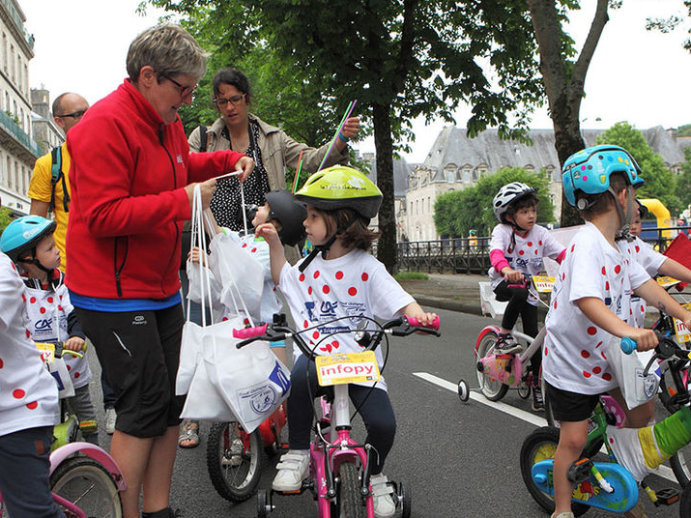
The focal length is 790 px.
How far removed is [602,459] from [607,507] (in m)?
0.61

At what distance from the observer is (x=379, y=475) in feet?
10.6

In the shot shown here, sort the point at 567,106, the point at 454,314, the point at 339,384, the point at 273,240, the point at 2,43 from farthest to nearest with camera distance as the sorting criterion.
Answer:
the point at 2,43, the point at 454,314, the point at 567,106, the point at 273,240, the point at 339,384

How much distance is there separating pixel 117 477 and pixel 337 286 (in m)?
1.19

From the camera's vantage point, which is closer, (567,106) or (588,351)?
(588,351)

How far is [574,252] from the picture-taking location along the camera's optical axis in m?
3.34

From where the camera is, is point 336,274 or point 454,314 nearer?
point 336,274

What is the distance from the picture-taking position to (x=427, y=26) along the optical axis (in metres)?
18.5

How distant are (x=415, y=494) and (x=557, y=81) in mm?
8805

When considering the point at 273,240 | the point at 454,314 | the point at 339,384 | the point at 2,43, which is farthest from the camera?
the point at 2,43

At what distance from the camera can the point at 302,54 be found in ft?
54.9

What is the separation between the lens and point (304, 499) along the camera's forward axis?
4.29 m

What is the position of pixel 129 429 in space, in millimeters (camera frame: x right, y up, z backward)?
(-874, -692, -3175)

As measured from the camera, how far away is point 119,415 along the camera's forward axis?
321 centimetres

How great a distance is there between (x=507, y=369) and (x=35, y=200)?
3.64 meters

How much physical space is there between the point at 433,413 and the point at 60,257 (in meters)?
2.98

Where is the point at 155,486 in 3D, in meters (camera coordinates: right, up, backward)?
(-0.81, -0.97, -3.33)

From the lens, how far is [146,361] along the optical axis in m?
3.15

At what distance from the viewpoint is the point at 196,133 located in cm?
501

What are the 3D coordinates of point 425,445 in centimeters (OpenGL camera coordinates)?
(53, -124, -520)

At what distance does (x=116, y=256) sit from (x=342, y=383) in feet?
3.37

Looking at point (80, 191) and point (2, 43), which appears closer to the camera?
point (80, 191)

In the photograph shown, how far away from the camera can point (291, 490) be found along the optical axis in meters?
3.24
